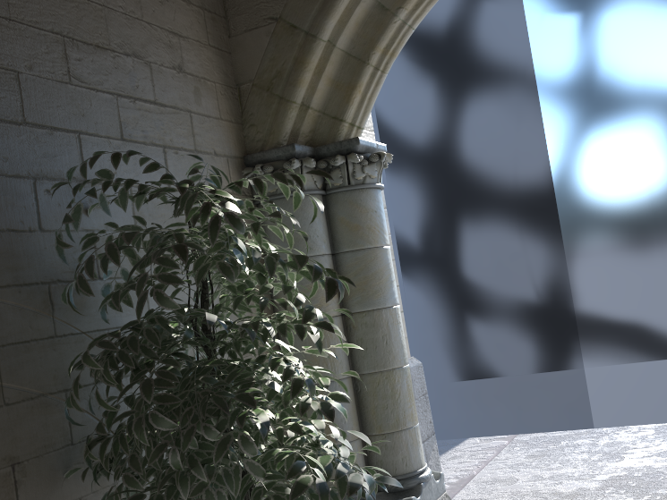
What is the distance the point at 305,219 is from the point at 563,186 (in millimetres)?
1964

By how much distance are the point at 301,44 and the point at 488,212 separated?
1.95m

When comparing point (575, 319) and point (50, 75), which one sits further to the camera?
point (575, 319)

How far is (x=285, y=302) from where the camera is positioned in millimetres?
1766

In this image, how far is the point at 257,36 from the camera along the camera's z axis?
9.71 ft

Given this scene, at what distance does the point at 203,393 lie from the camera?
5.47 ft

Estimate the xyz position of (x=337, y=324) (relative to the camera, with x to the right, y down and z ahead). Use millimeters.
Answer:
(17, 274, 2917)

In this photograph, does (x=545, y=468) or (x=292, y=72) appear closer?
(x=292, y=72)

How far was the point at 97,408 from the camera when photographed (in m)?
2.09

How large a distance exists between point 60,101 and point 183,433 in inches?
40.9

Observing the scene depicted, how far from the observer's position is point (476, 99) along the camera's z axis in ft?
14.8

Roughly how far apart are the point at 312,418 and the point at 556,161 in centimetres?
273

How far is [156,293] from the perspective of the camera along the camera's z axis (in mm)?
1650

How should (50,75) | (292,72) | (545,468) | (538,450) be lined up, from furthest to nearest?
(538,450)
(545,468)
(292,72)
(50,75)

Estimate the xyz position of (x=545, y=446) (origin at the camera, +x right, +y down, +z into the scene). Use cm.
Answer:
(137, 127, 502)

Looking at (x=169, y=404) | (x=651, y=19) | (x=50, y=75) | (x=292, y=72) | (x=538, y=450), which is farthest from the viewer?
(x=538, y=450)

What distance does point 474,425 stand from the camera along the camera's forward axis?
890 centimetres

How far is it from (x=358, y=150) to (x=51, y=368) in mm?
1421

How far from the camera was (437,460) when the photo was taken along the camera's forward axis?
13.5 feet

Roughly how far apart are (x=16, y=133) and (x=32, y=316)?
46 cm

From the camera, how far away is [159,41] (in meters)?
2.62

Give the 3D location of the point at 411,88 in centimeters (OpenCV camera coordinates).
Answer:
(46, -95, 468)

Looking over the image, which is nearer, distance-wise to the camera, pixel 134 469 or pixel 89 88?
pixel 134 469
